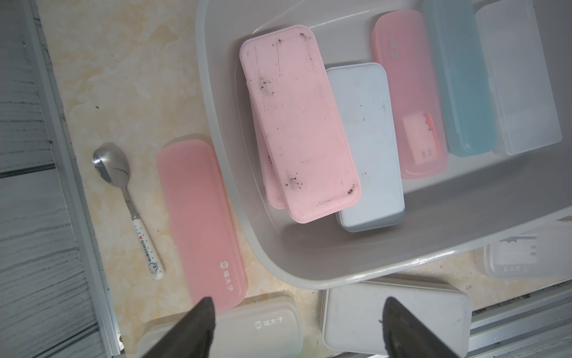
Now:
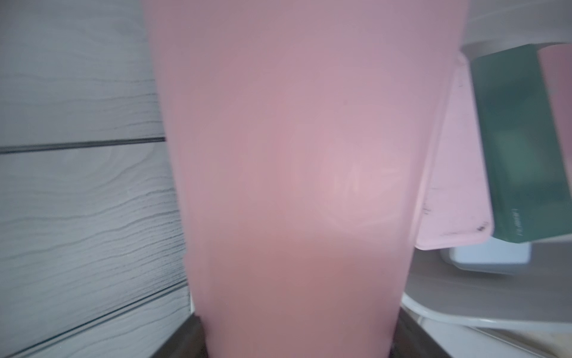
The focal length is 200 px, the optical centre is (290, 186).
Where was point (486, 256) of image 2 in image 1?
[369, 214]
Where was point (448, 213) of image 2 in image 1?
[319, 184]
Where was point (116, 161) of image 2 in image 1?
out of view
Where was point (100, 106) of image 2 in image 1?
out of view
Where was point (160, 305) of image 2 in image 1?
out of view
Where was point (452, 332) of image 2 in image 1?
[358, 293]
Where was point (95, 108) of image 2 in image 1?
out of view
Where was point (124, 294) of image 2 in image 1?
out of view
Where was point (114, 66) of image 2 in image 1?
out of view
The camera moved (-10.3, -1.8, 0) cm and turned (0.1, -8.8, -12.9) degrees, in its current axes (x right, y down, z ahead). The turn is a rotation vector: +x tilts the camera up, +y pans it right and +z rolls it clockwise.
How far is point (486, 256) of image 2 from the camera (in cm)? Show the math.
Same point in image 1: (369, 214)
Lens distortion: small
Corrected for the turn = (369, 214) rotated by (-0.1, 8.8, 12.9) degrees = (398, 238)
Disparity in x = 398 - 486 = -88 px
Pixels from centre = 398 - 290 = 108 px
Depth = (focal length * move right - pixels from centre * move ahead) / disparity = (200 * (-10.3) - 108 * 0) / (-88) = (-2060 - 0) / (-88) = -2060 / (-88) = 23.4 cm
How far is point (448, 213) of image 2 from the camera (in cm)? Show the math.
Same point in image 1: (319, 184)
Lens distortion: small
Corrected for the turn = (319, 184) rotated by (-0.1, 8.8, 12.9) degrees = (351, 195)
Disparity in x = 351 - 448 = -97 px
Pixels from centre = 351 - 290 = 61 px
Depth = (focal length * move right - pixels from centre * move ahead) / disparity = (200 * (-10.3) - 61 * 0) / (-97) = (-2060 - 0) / (-97) = -2060 / (-97) = 21.2 cm
